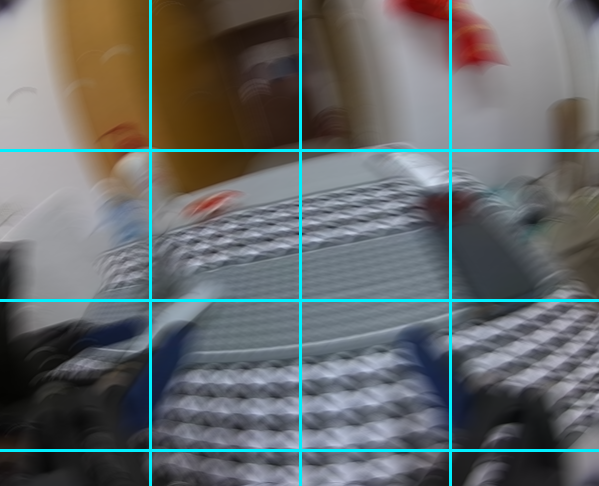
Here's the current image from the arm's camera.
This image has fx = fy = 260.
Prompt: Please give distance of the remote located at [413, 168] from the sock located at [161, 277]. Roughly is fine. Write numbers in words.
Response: Thirteen inches

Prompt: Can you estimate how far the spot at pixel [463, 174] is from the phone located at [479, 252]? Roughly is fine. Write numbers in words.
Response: Fifty-four inches

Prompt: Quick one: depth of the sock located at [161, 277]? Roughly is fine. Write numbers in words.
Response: Eight inches

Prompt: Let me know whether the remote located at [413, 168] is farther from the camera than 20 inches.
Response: Nope

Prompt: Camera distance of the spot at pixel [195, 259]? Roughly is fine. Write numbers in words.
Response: Twelve inches

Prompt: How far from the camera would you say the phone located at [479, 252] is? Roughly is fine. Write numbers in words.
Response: Seven inches

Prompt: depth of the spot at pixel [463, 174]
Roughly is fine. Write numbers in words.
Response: Forty-eight inches

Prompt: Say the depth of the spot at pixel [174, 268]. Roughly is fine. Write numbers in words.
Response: Nine inches

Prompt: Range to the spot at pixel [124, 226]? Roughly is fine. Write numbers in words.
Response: Sixteen inches

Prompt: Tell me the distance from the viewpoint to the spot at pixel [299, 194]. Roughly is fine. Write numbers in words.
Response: Fifteen inches

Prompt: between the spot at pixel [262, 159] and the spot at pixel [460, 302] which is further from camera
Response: The spot at pixel [262, 159]

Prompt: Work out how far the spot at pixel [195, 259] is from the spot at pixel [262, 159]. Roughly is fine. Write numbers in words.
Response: One hundred thirty-two inches

